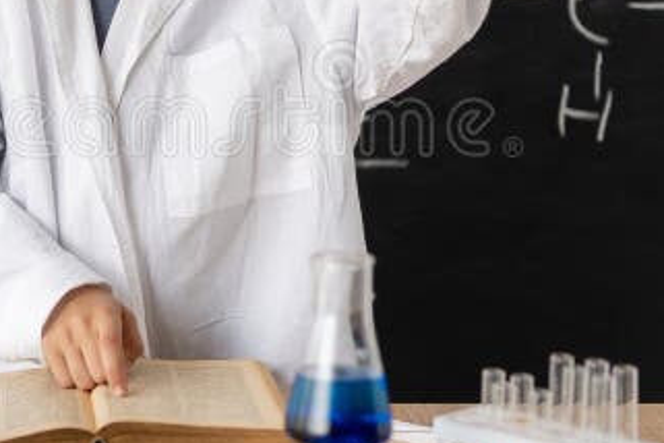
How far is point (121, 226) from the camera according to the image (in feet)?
5.60

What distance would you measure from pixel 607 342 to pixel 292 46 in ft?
3.92

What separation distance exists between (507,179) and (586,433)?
62.7 inches

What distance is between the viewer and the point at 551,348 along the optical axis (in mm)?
2727

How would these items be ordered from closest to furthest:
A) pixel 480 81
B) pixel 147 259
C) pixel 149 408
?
pixel 149 408 < pixel 147 259 < pixel 480 81

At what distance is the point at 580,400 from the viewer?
112 cm

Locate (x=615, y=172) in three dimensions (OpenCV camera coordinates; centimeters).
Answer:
(52, -9, 270)

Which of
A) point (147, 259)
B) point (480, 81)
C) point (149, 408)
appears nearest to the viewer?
point (149, 408)

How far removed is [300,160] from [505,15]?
0.99 m

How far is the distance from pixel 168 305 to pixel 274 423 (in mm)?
526

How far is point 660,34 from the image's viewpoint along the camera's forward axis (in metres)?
2.68

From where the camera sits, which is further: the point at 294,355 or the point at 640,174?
the point at 640,174

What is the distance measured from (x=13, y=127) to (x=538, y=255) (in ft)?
4.12

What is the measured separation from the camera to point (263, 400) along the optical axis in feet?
4.47

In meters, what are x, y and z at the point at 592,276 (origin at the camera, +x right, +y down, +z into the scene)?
(0.48, 0.10, 2.71)

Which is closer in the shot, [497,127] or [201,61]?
[201,61]

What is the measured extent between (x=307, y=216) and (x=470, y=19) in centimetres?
34

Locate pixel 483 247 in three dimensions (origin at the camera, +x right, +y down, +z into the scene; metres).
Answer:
(0.28, 0.05, 2.69)

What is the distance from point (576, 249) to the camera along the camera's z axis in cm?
270

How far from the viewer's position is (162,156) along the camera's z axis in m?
1.75

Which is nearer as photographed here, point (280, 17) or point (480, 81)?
point (280, 17)

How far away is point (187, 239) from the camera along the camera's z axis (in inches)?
68.9

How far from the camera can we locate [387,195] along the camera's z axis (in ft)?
8.73
